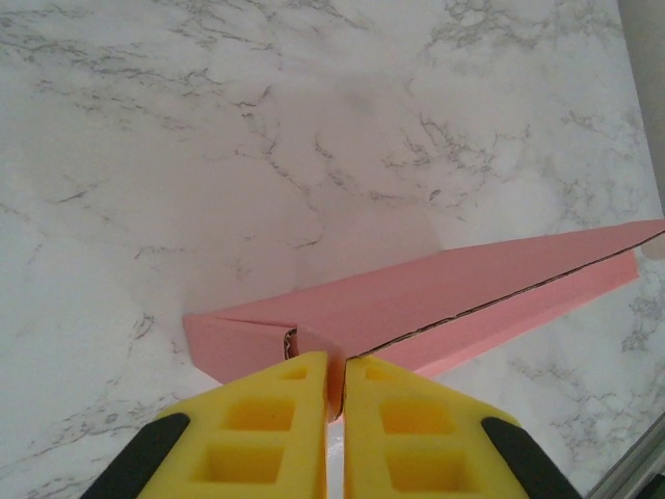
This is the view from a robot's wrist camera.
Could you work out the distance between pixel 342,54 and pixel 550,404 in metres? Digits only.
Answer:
0.351
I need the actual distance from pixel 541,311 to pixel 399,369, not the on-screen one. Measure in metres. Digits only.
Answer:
0.090
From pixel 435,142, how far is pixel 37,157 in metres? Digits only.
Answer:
0.265
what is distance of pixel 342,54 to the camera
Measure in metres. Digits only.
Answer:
0.288
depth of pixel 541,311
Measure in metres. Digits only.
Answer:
0.146
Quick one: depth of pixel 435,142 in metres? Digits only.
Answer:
0.327
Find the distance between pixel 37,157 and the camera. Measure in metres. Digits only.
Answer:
0.188
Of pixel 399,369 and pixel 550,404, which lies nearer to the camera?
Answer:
pixel 399,369
